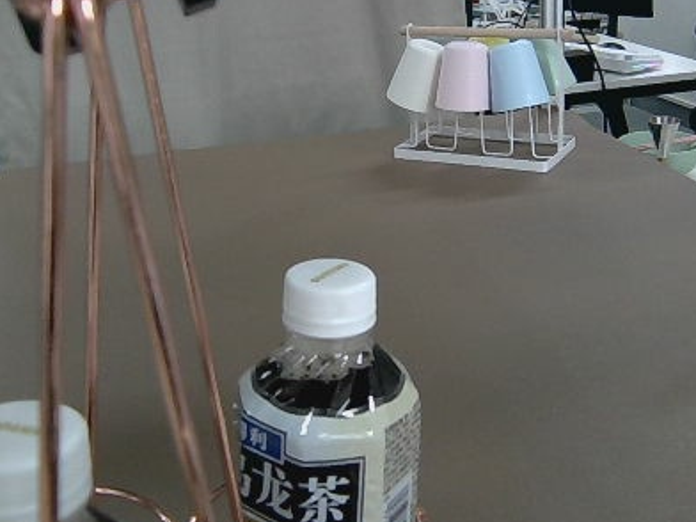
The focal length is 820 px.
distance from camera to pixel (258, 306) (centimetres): 76
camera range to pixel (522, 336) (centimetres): 67
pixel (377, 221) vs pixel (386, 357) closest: pixel (386, 357)
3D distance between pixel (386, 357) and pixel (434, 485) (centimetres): 25
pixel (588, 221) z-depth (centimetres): 89
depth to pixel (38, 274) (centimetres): 88
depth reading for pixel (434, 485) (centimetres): 51
